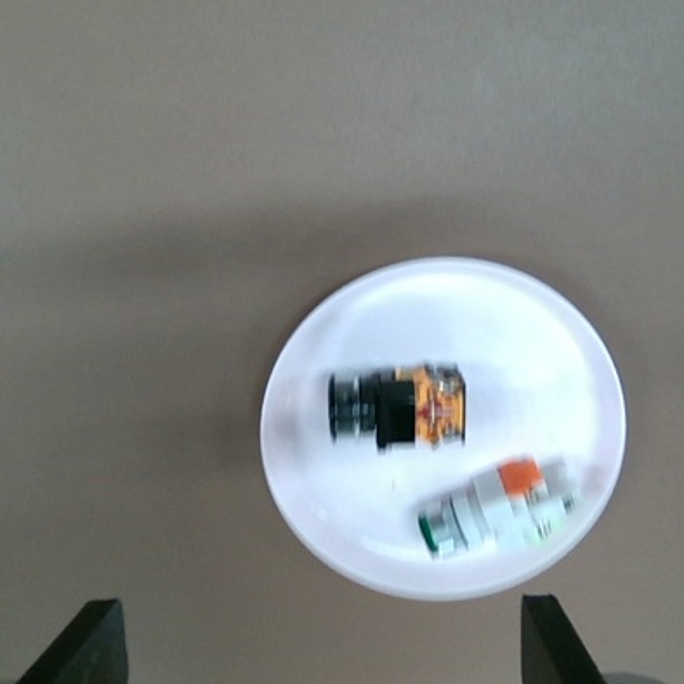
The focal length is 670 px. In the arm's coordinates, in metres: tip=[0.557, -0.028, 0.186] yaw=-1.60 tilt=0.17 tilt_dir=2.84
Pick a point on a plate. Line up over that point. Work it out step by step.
Plate: at (545, 400)
Spot straight below the gripper: (356, 387)
Offset right in the picture ~ 0.098 m
Offset up in the picture ~ -0.013 m
Picture right, in the arm's axes = (cos(yaw), sin(yaw)) = (cos(-1.60), sin(-1.60)) = (-0.029, -1.000)
Picture up, in the arm's axes = (-sin(yaw), cos(yaw)) = (1.000, -0.029)
Move = offset right * picture right + offset up * picture up = 0.098 * (-0.029, -1.000) + (-0.013) * (1.000, -0.029) = (-0.016, -0.098) m
Goal = tip + move = (0.557, -0.028) + (-0.016, -0.098) = (0.541, -0.126) m
Distance to move = sqrt((-0.016)**2 + (-0.098)**2) = 0.099 m
Lined up to begin with (within 0.02 m)? 0.099 >= 0.02, so no
